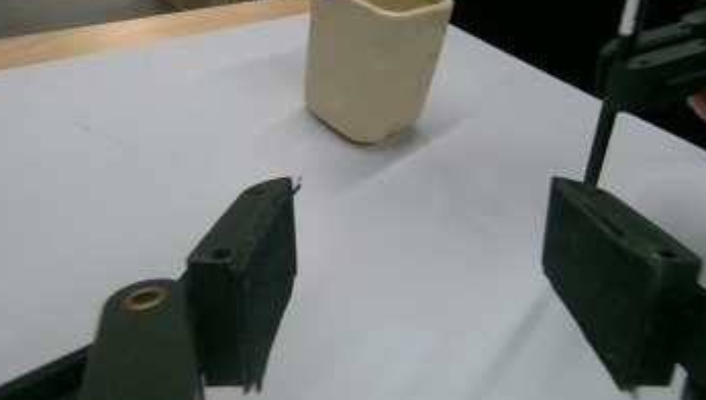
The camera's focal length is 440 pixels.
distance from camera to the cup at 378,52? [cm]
28.6 cm

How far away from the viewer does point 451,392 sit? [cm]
21.5 cm

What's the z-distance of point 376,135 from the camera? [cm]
33.7 cm

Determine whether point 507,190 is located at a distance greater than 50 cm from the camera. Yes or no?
No

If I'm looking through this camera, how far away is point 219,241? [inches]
2.9 in

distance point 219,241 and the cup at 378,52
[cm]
23.8 cm

